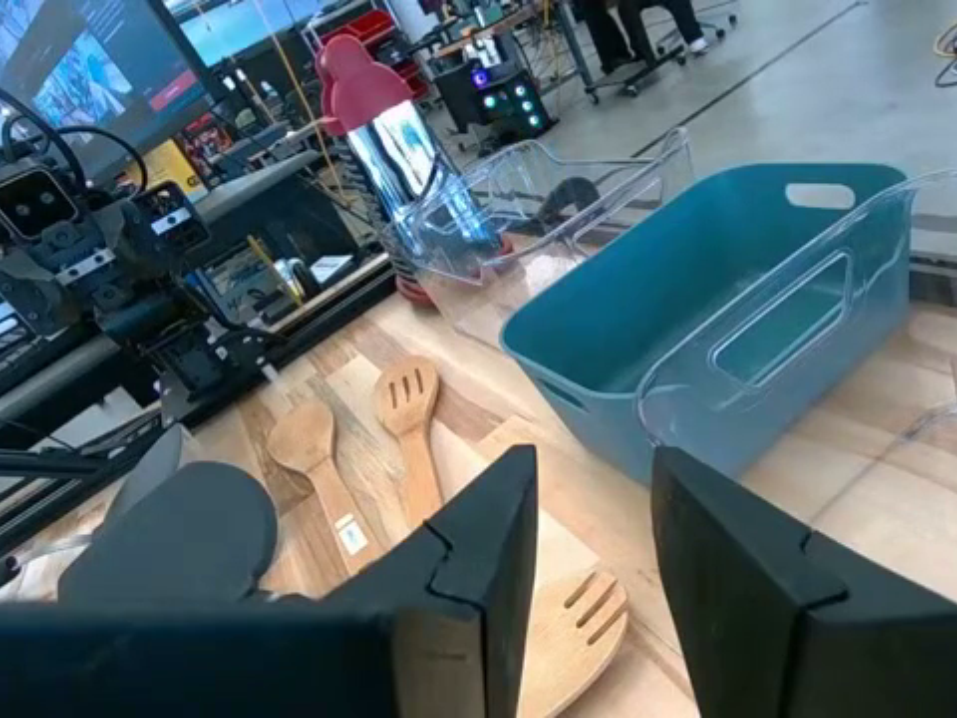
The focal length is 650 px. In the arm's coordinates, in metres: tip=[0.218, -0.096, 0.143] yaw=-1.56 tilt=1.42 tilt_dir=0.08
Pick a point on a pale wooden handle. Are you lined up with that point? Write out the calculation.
Pale wooden handle: at (345, 521)
Spot straight below the gripper: below the image
Error right in the image ~ -0.213 m
Error up in the image ~ 0.223 m
Image right, in the arm's axes = (cos(yaw), sin(yaw)) = (cos(-1.56), sin(-1.56)) = (0.011, -1.000)
Image up, in the arm's axes = (-sin(yaw), cos(yaw)) = (1.000, 0.011)
Move = error right * image right + error up * image up = -0.213 * (0.011, -1.000) + 0.223 * (1.000, 0.011) = (0.221, 0.215) m
New position = tip + move = (0.218, -0.096) + (0.221, 0.215) = (0.439, 0.119) m
Length of the move = sqrt(0.221**2 + 0.215**2) = 0.308 m
Lined up (within 0.02 m)? 0.308 >= 0.02, so no
